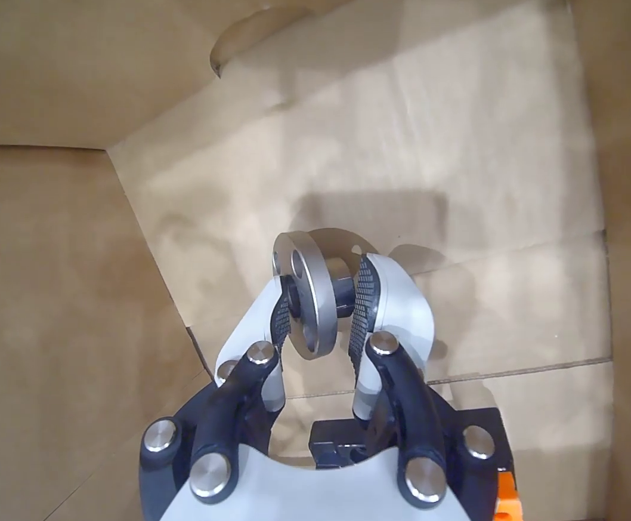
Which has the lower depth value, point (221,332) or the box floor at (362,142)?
The box floor at (362,142).
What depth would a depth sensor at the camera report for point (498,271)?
133 mm.
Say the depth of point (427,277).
143 mm.
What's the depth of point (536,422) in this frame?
146 mm.
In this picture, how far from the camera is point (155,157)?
165 mm.
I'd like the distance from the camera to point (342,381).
178 mm.
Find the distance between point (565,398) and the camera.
139 mm.
